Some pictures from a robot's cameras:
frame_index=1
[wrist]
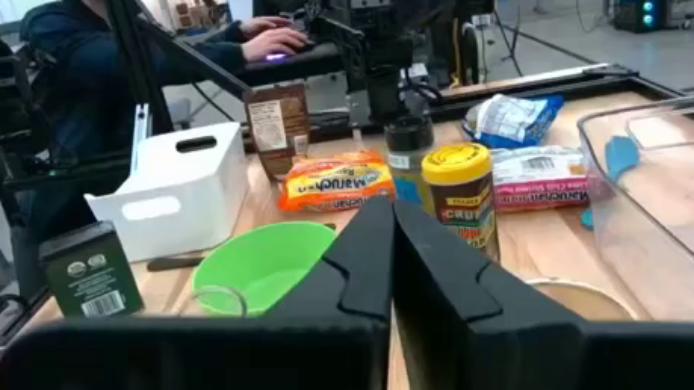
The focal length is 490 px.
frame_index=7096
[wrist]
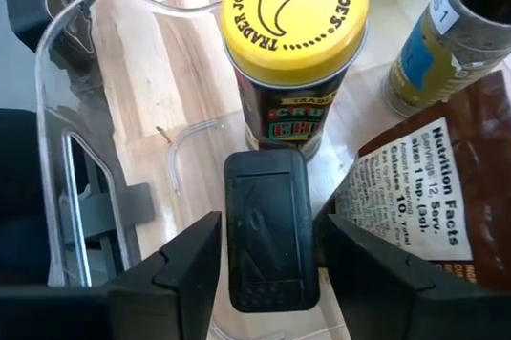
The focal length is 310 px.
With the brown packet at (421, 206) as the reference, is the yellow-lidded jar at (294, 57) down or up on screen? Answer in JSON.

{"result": "up"}

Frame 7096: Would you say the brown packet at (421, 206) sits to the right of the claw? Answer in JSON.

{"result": true}

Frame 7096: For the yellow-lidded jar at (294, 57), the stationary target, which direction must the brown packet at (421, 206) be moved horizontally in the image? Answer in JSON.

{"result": "left"}

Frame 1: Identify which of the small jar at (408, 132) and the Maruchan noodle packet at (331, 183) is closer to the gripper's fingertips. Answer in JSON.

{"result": "small jar"}

